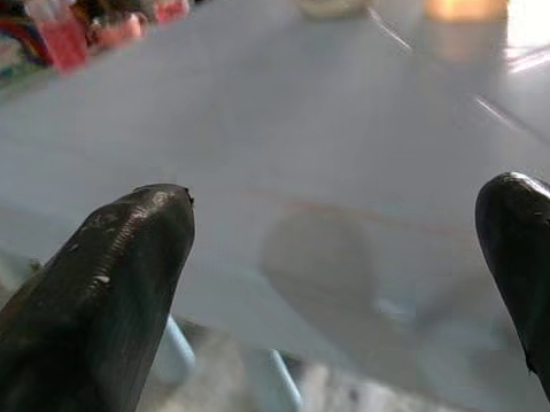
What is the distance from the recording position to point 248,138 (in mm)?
204

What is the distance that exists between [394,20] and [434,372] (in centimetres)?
23.2

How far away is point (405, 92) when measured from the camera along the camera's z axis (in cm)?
21.4

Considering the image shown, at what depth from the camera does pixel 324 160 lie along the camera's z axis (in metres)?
0.18

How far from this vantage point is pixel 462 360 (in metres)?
0.12

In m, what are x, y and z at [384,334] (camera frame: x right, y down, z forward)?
(0.031, 0.037, 0.134)

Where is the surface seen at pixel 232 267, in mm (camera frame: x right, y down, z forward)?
(-13, 20, 152)

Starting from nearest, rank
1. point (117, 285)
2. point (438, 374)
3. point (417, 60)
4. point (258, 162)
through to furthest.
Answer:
point (117, 285) < point (438, 374) < point (258, 162) < point (417, 60)

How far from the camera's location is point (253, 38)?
30.4cm

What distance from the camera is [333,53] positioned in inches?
10.43

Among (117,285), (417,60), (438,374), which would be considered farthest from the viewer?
(417,60)

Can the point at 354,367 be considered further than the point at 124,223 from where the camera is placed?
Yes

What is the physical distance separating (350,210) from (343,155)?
3.3 centimetres

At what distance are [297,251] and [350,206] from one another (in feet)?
0.08

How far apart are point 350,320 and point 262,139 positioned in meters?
0.09

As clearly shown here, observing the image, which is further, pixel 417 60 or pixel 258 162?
pixel 417 60

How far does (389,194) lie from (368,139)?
36mm

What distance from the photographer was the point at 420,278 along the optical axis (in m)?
0.13

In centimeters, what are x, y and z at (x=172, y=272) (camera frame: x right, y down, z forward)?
(-2.0, 1.3, 9.6)

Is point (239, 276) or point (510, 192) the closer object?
point (510, 192)

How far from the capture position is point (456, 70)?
0.22m

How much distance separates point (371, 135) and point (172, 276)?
118 millimetres

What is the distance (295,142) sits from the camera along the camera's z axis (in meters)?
0.20
